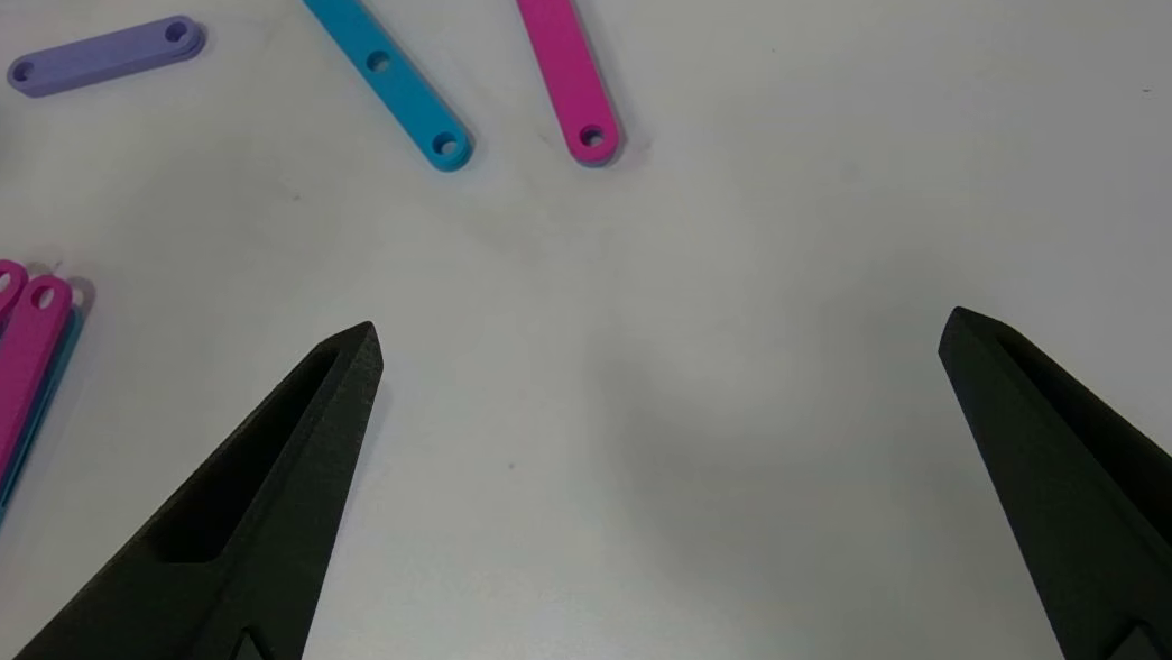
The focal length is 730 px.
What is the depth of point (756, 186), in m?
0.27
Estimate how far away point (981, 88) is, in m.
0.27
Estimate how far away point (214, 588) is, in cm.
7.3
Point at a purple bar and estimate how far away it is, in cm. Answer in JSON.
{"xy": [105, 55], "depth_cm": 31.2}
